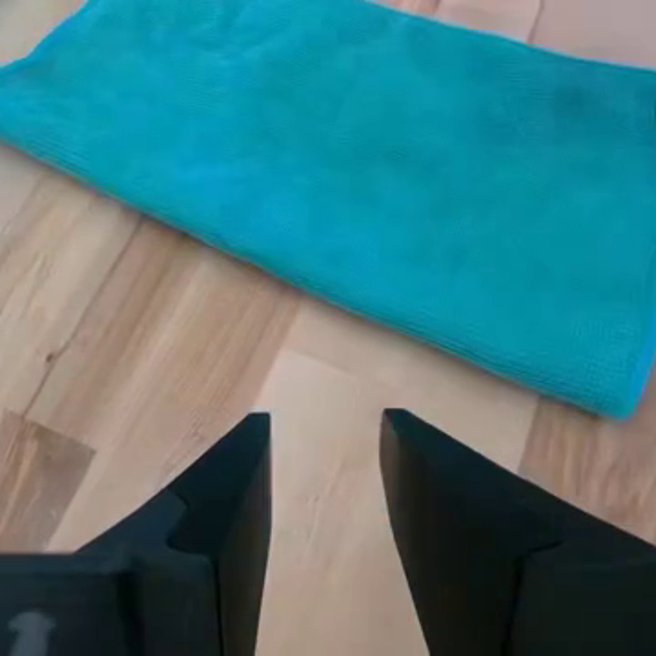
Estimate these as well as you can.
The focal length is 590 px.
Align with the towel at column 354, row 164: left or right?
That's right.

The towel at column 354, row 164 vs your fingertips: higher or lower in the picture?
The towel at column 354, row 164 is higher in the picture.

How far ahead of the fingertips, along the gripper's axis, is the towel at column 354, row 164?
148 millimeters.

